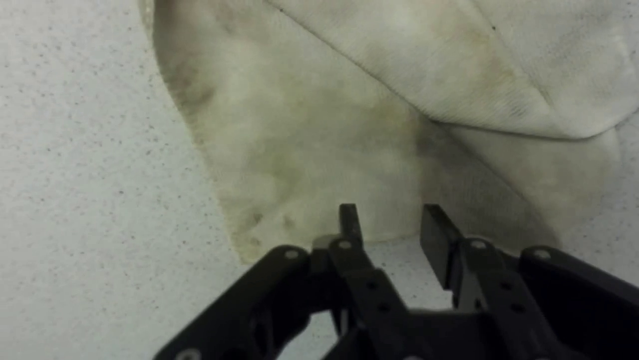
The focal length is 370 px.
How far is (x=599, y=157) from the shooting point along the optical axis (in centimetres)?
21.2

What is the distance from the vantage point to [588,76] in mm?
192

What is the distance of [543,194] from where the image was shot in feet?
0.735

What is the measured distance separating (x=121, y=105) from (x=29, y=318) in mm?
213

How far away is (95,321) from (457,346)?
0.311 meters

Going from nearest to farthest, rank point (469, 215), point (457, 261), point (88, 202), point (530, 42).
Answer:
1. point (457, 261)
2. point (530, 42)
3. point (469, 215)
4. point (88, 202)

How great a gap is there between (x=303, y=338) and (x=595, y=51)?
26.5 cm

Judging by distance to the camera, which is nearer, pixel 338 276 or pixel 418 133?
pixel 338 276

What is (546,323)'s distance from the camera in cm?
8.3

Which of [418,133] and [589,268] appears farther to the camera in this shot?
[418,133]

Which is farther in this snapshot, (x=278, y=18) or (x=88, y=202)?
(x=88, y=202)

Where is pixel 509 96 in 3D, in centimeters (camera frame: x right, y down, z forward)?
(9.9, -4.4, 19.2)

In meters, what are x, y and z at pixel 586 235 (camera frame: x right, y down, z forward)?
(0.170, 0.035, 0.235)

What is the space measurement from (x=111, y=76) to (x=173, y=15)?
0.186ft

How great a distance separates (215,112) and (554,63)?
187mm

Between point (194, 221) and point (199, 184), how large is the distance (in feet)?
0.095

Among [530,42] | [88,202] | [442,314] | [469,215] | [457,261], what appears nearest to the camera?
[442,314]

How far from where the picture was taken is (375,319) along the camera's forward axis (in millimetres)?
85

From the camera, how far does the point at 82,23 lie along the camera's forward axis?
0.667ft

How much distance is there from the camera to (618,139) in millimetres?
206

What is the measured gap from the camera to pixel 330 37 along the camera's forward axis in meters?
0.197

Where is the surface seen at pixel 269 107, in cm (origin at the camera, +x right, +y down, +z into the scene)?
(-3.0, -4.3, 21.5)

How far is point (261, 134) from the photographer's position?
222 mm
